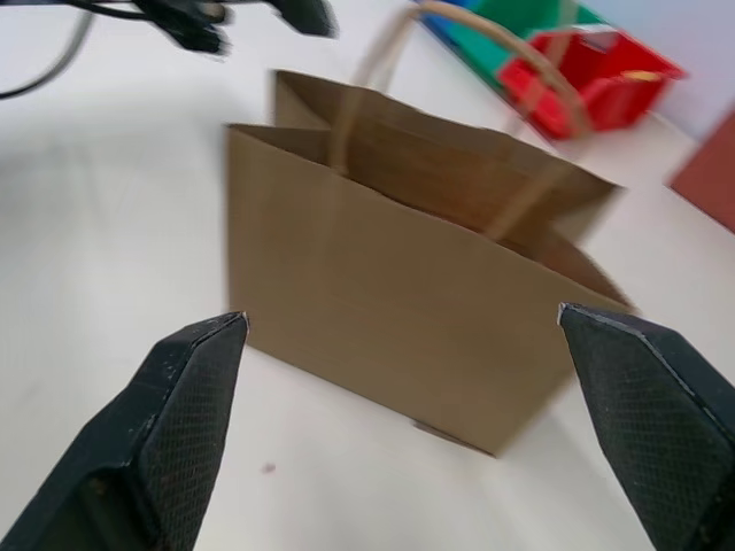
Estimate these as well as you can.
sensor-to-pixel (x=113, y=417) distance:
0.062 m
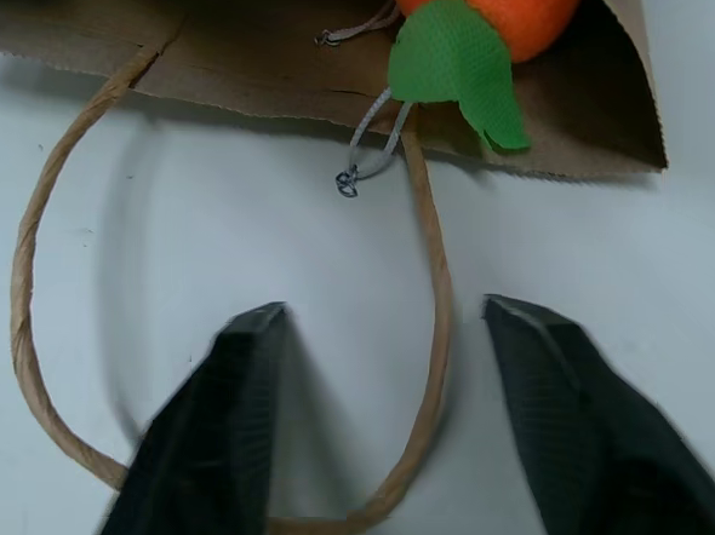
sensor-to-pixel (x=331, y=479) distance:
0.090 m
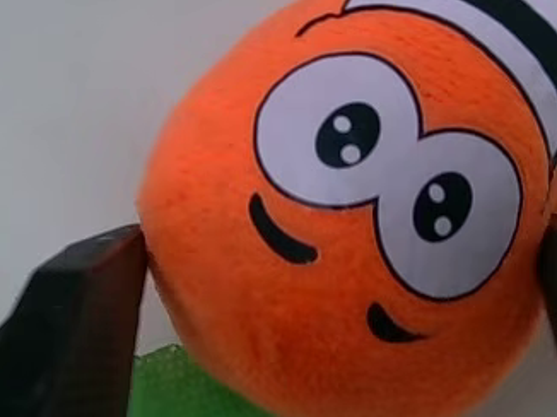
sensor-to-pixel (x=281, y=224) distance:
0.090 m
